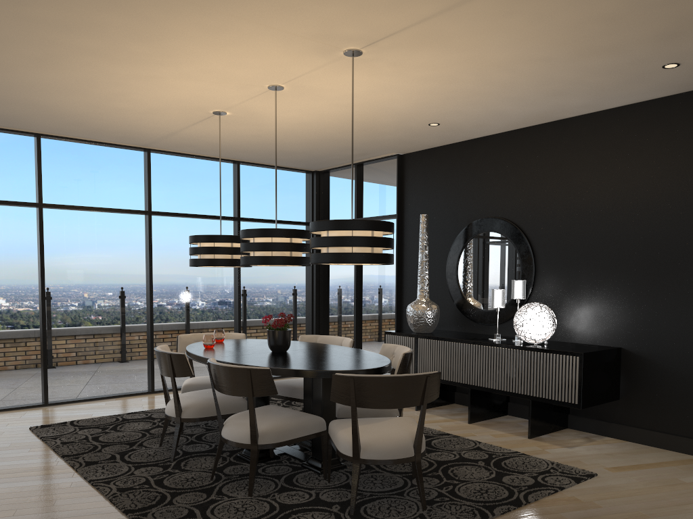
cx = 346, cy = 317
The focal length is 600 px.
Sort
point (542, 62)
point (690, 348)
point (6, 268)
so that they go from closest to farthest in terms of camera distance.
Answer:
point (542, 62), point (690, 348), point (6, 268)

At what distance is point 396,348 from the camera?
4.67 meters

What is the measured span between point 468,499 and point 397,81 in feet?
9.47

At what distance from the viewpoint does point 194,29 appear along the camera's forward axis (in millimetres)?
3391

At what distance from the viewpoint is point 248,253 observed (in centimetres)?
512

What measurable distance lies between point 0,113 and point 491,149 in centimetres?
447

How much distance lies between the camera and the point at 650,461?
436cm

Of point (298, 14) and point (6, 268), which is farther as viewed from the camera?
point (6, 268)

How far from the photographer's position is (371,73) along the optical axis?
4122 millimetres

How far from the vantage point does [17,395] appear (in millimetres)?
5964

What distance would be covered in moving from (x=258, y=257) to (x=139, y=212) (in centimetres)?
291

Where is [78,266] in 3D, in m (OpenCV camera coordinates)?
(-2.80, -0.52, 6.24)

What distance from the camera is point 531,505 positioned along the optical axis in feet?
11.5

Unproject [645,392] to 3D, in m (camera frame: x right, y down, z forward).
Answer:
(2.40, 0.61, 4.79)

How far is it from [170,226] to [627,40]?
4.98 m

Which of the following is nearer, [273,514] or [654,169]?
[273,514]

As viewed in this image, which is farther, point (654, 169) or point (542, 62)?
point (654, 169)

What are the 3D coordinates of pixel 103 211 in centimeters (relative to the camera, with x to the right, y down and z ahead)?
(-257, -112, 632)

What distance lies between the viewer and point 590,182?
5081 mm

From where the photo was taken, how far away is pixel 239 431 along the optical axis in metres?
3.68

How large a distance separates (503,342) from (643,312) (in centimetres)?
113

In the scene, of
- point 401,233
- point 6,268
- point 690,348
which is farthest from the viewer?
point 401,233

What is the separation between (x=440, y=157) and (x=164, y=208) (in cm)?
312
